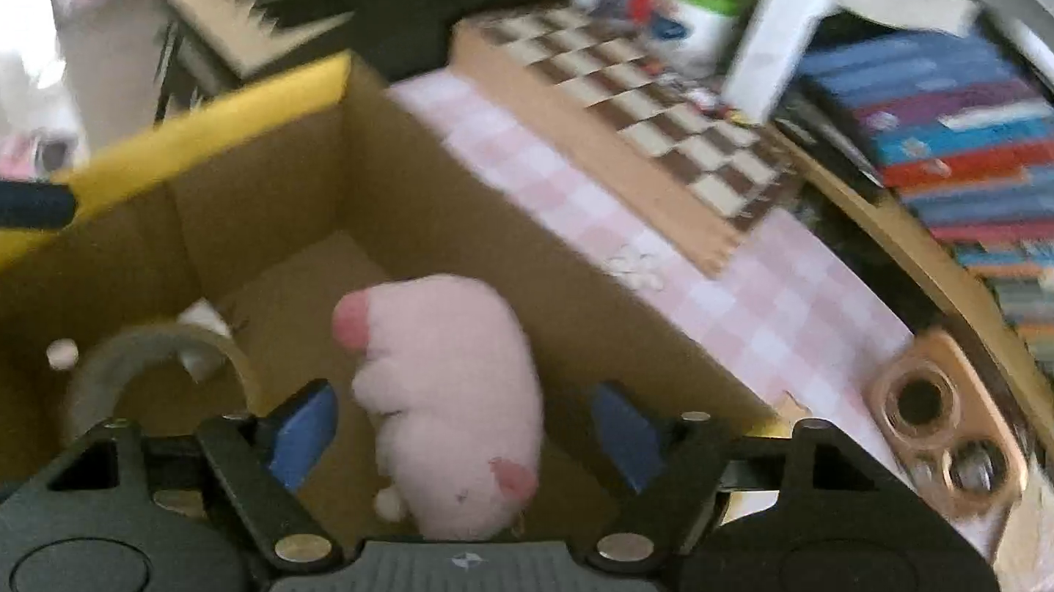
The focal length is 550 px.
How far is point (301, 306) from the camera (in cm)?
28.4
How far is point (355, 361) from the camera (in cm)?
26.9
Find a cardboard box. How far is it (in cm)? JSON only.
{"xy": [302, 190], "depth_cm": 27.3}
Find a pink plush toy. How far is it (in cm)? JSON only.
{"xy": [449, 379], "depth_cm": 18.8}
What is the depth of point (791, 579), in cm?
4.5
